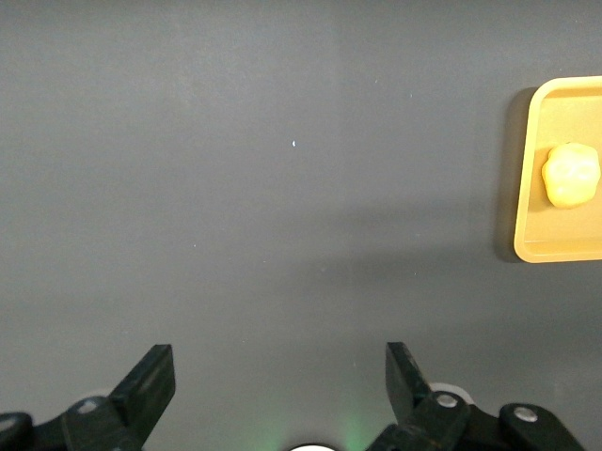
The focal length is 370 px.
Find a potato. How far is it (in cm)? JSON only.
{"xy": [569, 175], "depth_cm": 48.5}
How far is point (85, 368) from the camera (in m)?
0.621
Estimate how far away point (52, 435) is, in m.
0.101
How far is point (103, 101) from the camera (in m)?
0.507
